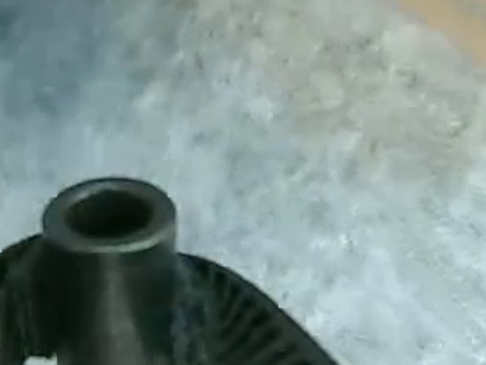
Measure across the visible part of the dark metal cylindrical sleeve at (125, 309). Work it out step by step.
Physical size ≈ 1.6 cm
Edges: (59, 308), (171, 310)
Size in the image = √((171 - 59)² + (310 - 308)²) = 112 px
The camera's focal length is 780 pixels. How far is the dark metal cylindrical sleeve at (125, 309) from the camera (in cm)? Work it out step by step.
Distance from the camera = focal length × physical size / size in the image = 780 × 1.6 / 112 = 11.1 cm
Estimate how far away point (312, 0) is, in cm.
17.7
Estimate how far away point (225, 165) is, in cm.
17.5
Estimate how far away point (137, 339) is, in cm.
11.2
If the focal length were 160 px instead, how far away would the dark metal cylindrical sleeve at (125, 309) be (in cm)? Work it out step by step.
Distance from the camera = focal length × physical size / size in the image = 160 × 1.6 / 112 = 2.3 cm
